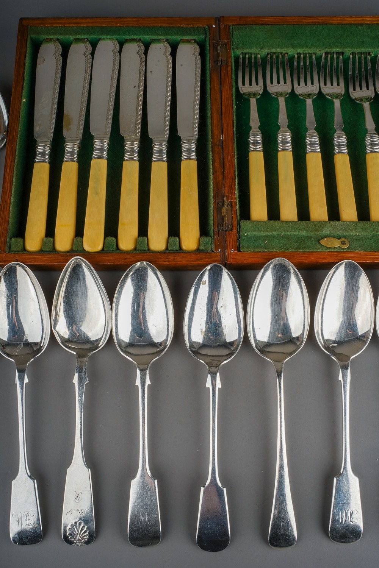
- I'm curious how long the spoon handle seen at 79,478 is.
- about 5.6 in
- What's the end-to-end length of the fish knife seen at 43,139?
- about 7.6 in
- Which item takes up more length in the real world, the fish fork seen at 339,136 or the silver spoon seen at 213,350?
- the silver spoon
